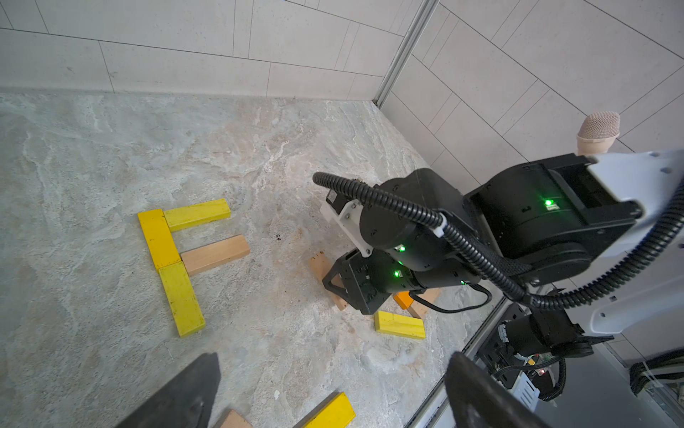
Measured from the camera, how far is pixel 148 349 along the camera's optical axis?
10.32 inches

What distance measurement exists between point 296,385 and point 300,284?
0.125m

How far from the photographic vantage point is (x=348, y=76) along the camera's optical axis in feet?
2.499

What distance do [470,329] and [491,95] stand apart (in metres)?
0.592

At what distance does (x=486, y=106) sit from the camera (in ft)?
2.234

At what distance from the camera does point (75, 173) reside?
32.8 cm

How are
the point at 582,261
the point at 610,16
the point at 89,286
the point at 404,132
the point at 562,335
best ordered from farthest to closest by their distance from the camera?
1. the point at 404,132
2. the point at 610,16
3. the point at 562,335
4. the point at 89,286
5. the point at 582,261

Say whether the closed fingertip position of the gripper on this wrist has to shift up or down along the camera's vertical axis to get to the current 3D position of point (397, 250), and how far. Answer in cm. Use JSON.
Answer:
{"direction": "up", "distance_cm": 3.1}

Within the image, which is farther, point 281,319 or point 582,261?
point 281,319

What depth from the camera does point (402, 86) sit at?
0.843 meters

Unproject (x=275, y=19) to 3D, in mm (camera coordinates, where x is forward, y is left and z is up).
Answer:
(533, 128, 430)

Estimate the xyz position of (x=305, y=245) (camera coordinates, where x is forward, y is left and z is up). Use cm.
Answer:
(41.2, 4.7, -3.5)

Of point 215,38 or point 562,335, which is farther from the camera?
point 215,38

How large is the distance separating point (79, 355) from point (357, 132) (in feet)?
2.177

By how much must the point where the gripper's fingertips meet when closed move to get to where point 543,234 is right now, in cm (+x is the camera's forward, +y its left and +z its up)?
(7.2, -14.8, 4.4)

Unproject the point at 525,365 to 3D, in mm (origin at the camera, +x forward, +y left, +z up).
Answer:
(447, -364, -248)

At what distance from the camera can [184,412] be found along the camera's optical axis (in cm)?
7.1

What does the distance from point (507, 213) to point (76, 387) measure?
41.7 cm

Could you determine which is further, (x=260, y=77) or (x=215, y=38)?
(x=260, y=77)

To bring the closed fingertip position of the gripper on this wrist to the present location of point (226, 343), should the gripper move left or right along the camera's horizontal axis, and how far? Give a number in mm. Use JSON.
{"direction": "left", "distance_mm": 130}

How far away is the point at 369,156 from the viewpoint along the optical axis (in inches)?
25.28

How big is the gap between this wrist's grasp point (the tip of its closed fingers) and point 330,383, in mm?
263

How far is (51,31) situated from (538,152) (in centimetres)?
102.9

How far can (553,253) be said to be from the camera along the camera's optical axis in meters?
0.165

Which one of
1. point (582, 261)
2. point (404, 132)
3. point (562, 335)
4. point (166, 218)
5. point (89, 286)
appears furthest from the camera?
point (404, 132)

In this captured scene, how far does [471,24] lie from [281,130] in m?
0.601

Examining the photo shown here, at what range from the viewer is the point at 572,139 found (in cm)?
57.0
